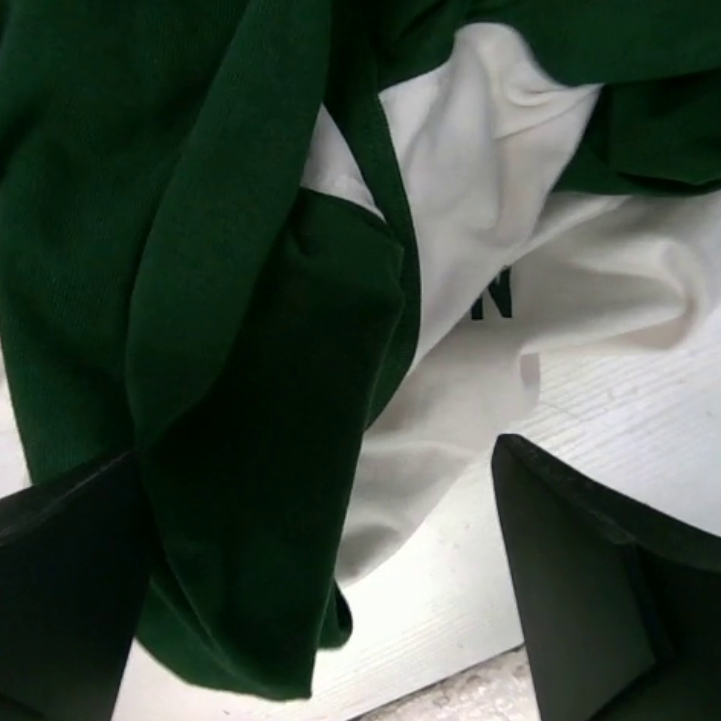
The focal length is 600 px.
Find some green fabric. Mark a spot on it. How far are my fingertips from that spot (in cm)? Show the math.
Where the fingertips would meet: at (330, 443), depth ≈ 14.9 cm
Green fabric: at (203, 313), depth ≈ 12.8 cm
Ahead = object depth − fingertip depth = 12.8 − 14.9 = -2.1 cm
Right of the fingertips ≈ -2.6 cm
Down from the fingertips ≈ -3.0 cm
Distance = √(ahead² + right² + down²) = √((-2.1)² + (-2.6)² + (-3.0)²) = 4.5 cm
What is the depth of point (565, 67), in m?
0.15
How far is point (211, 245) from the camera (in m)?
0.13
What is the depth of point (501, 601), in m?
0.30
